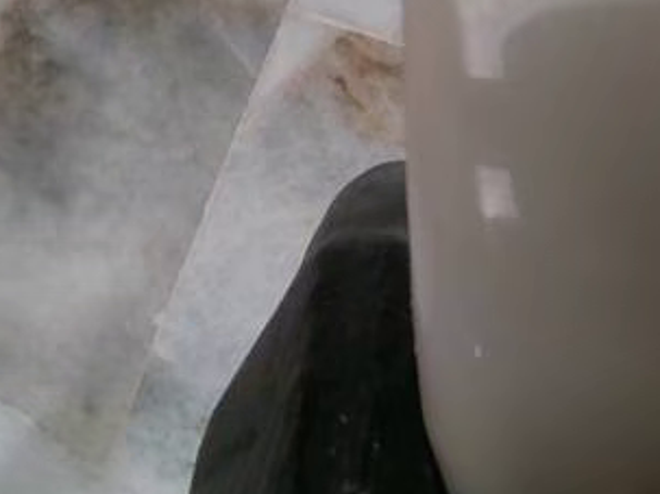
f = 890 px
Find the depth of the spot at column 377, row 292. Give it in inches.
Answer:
2.7 inches.
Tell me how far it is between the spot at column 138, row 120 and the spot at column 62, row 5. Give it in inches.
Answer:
4.4 inches.
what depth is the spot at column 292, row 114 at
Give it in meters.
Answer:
0.690 meters.
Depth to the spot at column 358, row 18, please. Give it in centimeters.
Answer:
68.9 centimeters.
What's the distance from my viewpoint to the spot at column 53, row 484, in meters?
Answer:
0.692 meters.
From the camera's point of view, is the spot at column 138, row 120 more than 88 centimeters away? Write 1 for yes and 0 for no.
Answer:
0
